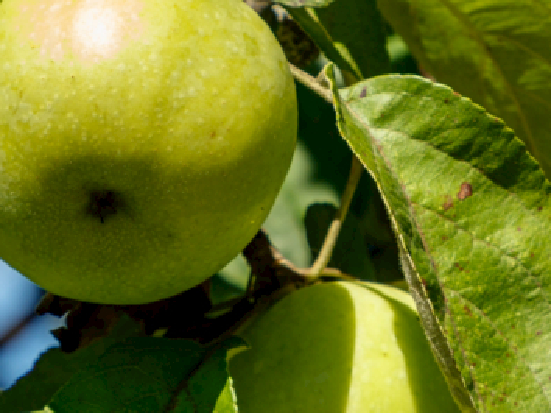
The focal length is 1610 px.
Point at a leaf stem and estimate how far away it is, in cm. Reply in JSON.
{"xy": [336, 220], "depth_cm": 36.0}
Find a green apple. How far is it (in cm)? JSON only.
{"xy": [117, 123], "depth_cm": 27.8}
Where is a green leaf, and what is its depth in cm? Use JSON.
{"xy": [478, 262], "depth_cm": 29.0}
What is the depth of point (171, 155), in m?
0.28
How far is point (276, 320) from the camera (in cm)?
33.4
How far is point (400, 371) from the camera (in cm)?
32.6
